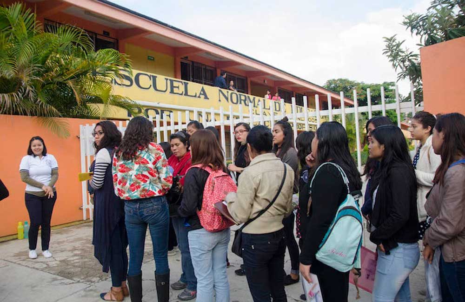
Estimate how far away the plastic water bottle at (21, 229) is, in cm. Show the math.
Endpoints: (20, 221), (20, 239)
Actual span: about 32.7 cm
Apparent span = 239 - 221 = 18 px
Focal length: about 340 px
Distance from the camera = focal length * actual span / apparent span = 340 * 32.7 / 18 = 617.7 cm
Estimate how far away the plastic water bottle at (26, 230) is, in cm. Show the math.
Endpoints: (26, 221), (26, 238)
Actual span: about 32.3 cm
Apparent span = 238 - 221 = 17 px
Distance from the camera = focal length * actual span / apparent span = 340 * 32.3 / 17 = 646.0 cm
